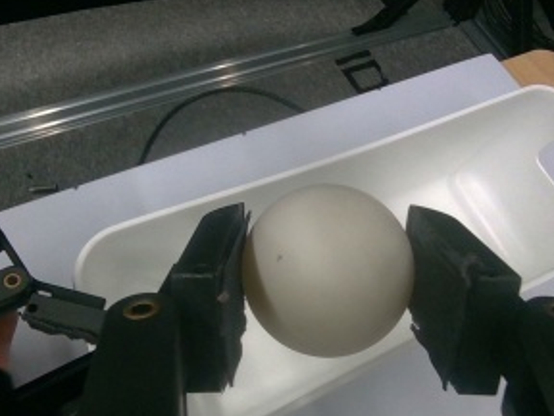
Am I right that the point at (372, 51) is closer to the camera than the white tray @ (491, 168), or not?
Nope.
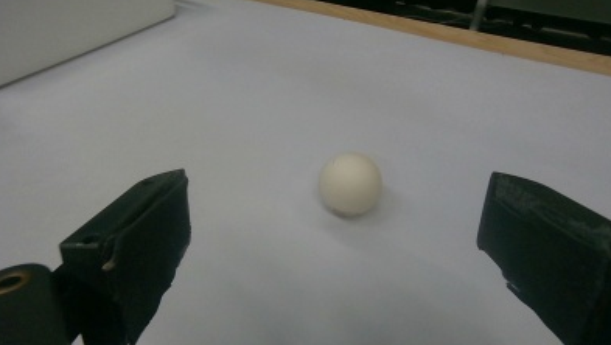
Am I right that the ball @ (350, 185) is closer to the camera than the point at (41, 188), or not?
Yep.
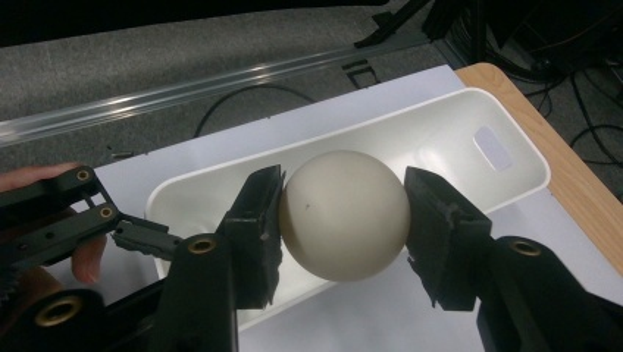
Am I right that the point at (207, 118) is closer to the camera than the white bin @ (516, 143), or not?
Nope.
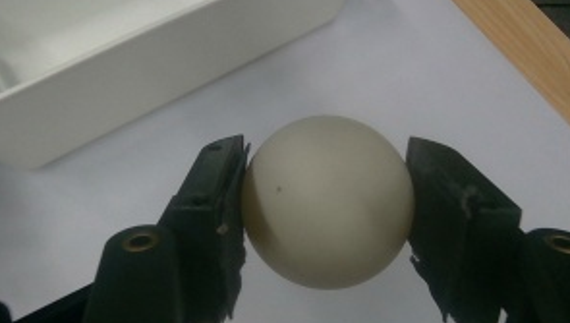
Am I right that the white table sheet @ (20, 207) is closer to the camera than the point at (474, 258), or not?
Nope.
